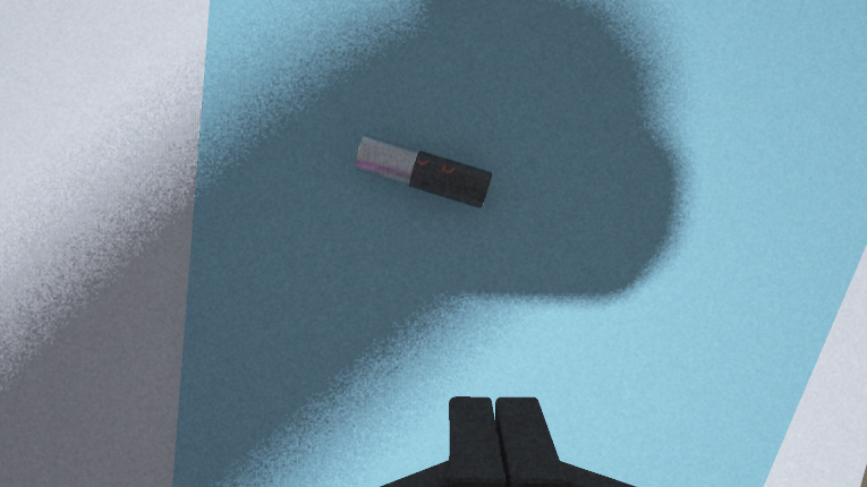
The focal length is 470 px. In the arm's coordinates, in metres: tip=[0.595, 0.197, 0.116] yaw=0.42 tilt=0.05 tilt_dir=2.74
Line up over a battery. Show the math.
Battery: pixel (423, 170)
Going straight down, the gripper lands at: (479, 312)
Error right in the image: about -0.021 m
Error up in the image: about 0.059 m
Image right, in the arm's axes = (cos(yaw), sin(yaw)) = (cos(0.42), sin(0.42)) = (0.913, 0.408)
Image up, in the arm's axes = (-sin(yaw), cos(yaw)) = (-0.408, 0.913)
Move = error right * image right + error up * image up = -0.021 * (0.913, 0.408) + 0.059 * (-0.408, 0.913) = (-0.043, 0.045) m
Goal = tip + move = (0.595, 0.197) + (-0.043, 0.045) = (0.552, 0.242) m
Length of the move = sqrt((-0.043)^2 + 0.045^2) = 0.062 m
Already lined up (within 0.02 m)? 0.062 >= 0.02, so no
